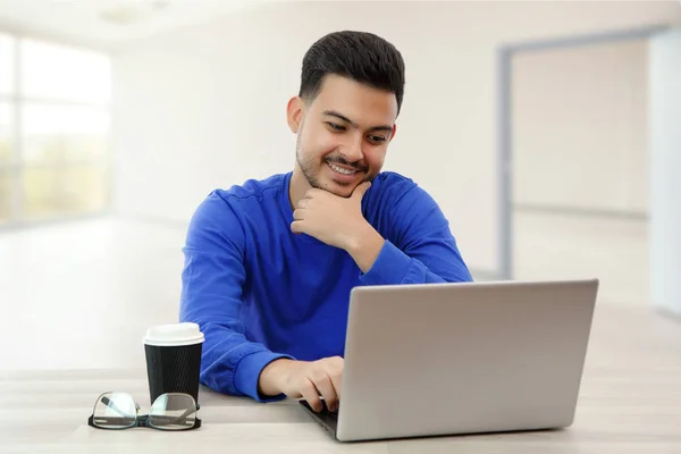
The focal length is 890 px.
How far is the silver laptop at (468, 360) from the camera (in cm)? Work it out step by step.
Edge pixels: (301, 402), (579, 393)
Real size ≈ 33.1 cm
Size in the image = √((579 − 301)² + (402 − 393)²) = 278 px
Depth = focal length × real size / size in the image = 890 × 33.1 / 278 = 106.0 cm
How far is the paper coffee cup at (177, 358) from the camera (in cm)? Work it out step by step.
Edge pixels: (194, 323), (195, 402)
Real size ≈ 10.5 cm
Size in the image = √((195 − 194)² + (402 − 323)²) = 79 px
Depth = focal length × real size / size in the image = 890 × 10.5 / 79 = 118.3 cm
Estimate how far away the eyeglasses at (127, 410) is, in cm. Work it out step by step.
Edge pixels: (88, 419), (200, 420)
Real size ≈ 14.2 cm
Size in the image = √((200 − 88)² + (420 − 419)²) = 112 px
Depth = focal length × real size / size in the image = 890 × 14.2 / 112 = 112.8 cm
